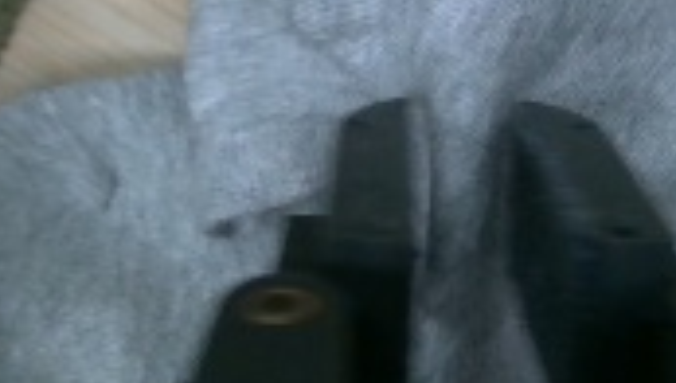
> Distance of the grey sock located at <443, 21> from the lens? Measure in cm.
10 cm
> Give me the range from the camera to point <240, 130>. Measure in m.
0.11 m
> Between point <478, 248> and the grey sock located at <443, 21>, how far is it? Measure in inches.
1 in
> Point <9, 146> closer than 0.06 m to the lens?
No
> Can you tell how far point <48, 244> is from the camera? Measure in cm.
15 cm
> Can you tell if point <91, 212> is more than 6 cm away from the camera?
Yes
